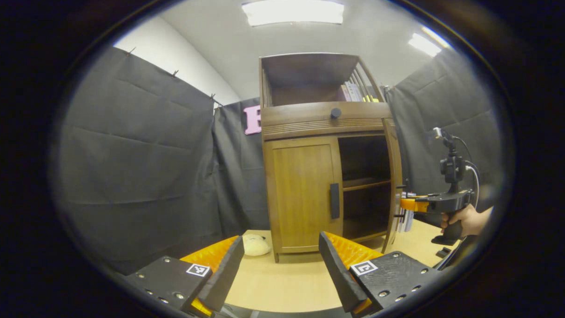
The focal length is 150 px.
Question: Can you tell me whether the wooden shoe cabinet at [323, 118] or the surface at [234, 77] is closer to the camera?
Answer: the wooden shoe cabinet at [323, 118]

Question: Is the surface at [267, 97] less than 300 millimetres from the camera?
Answer: nope

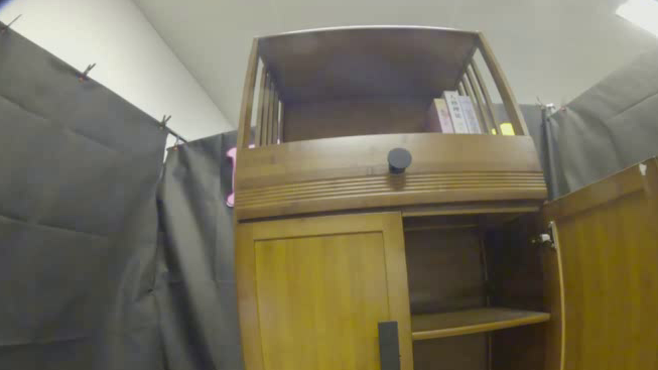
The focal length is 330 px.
Question: Can you tell me whether the surface at [255, 238] or the surface at [129, 368] is closer to the camera?
Answer: the surface at [255, 238]

Question: Is the surface at [313, 349] less than 200 millimetres from the camera?
Answer: nope

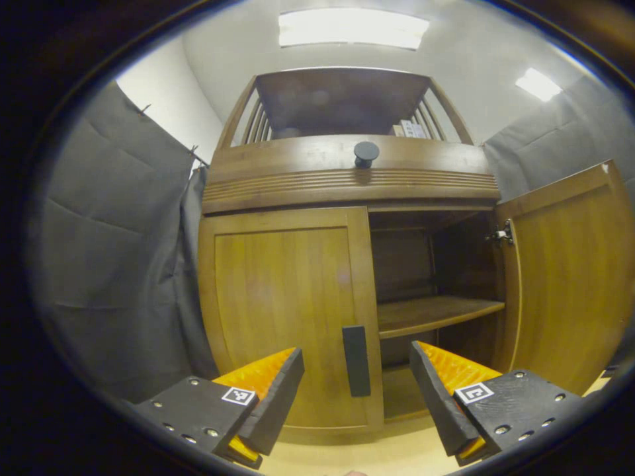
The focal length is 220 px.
Question: Can you tell me whether the surface at [251, 206] or the surface at [201, 335] is closer to the camera?
Answer: the surface at [251, 206]

Question: Is the shoe cabinet at [350, 175] less than 610 millimetres from the camera?
Answer: yep

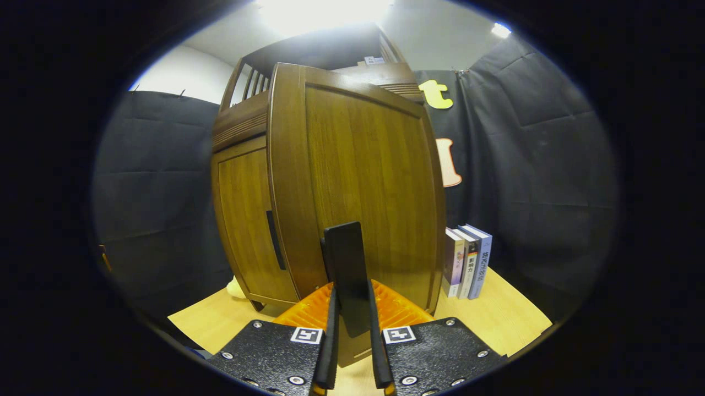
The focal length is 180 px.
Question: Can you tell me whether the surface at [330, 99] or the surface at [383, 325] is closer to the camera?
Answer: the surface at [383, 325]

Question: Is the surface at [302, 306] less than 50 millimetres from the camera?
Answer: nope

